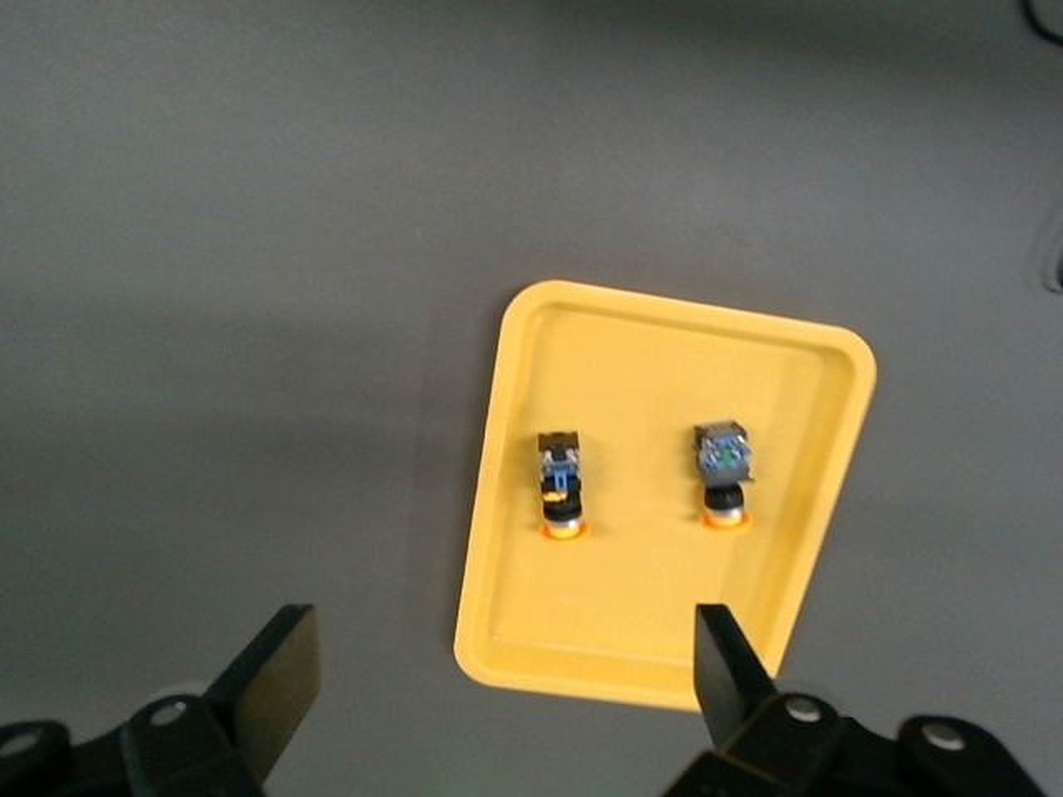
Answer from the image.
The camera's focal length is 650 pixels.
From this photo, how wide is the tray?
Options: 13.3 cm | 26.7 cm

26.7 cm

